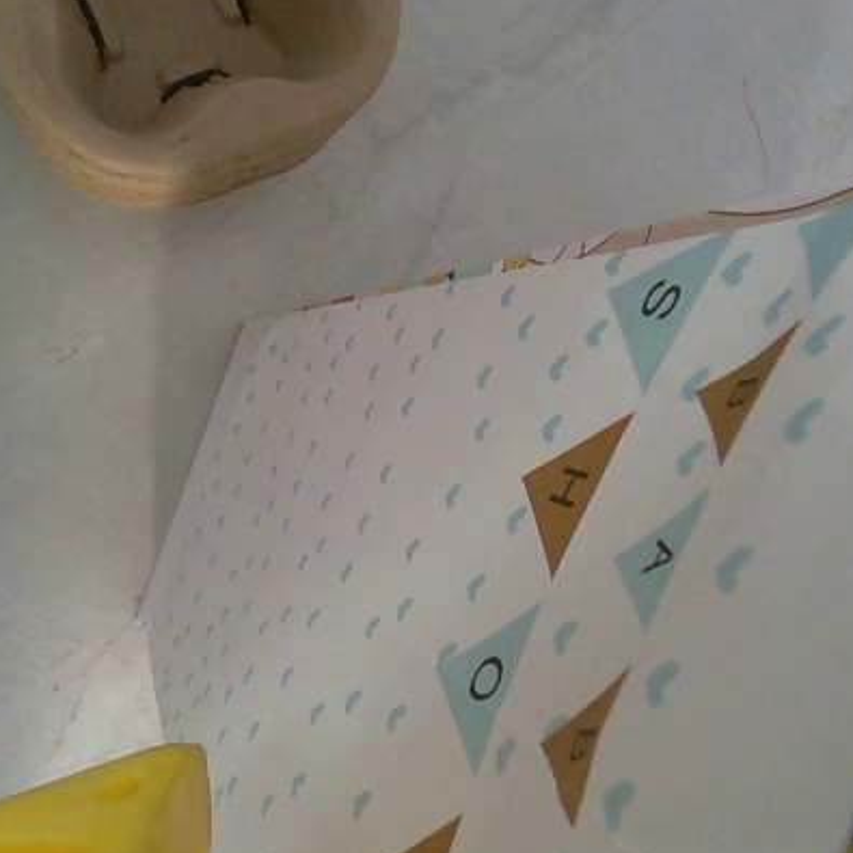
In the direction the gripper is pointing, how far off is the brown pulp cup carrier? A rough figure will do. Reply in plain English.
Close to 20 cm.

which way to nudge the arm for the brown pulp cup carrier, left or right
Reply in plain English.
Looks like left.

